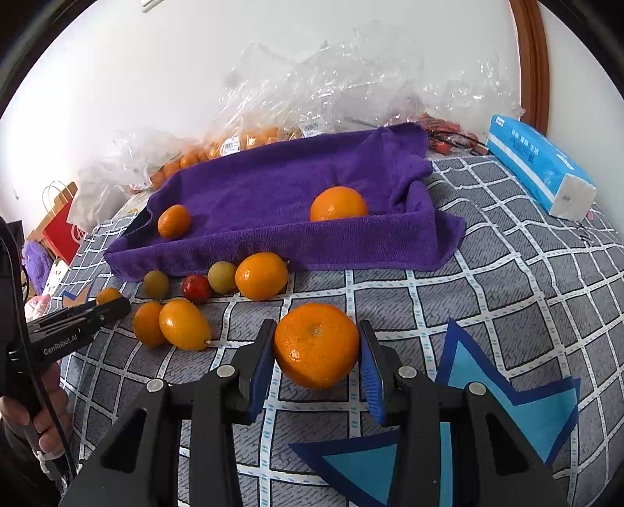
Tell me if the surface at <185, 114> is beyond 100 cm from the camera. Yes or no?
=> no
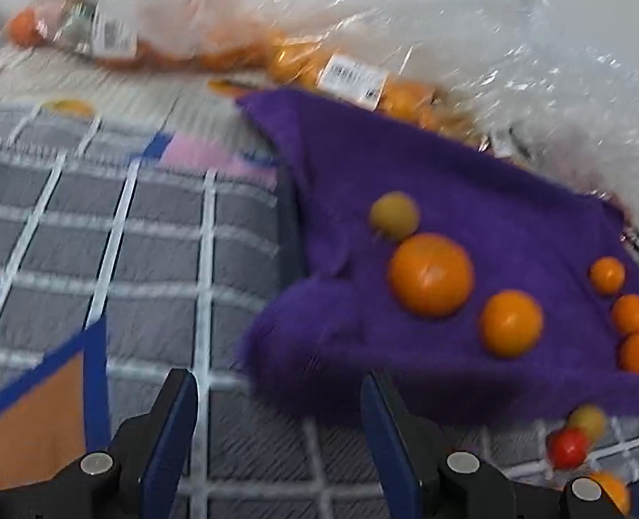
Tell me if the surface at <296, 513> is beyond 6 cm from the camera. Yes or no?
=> yes
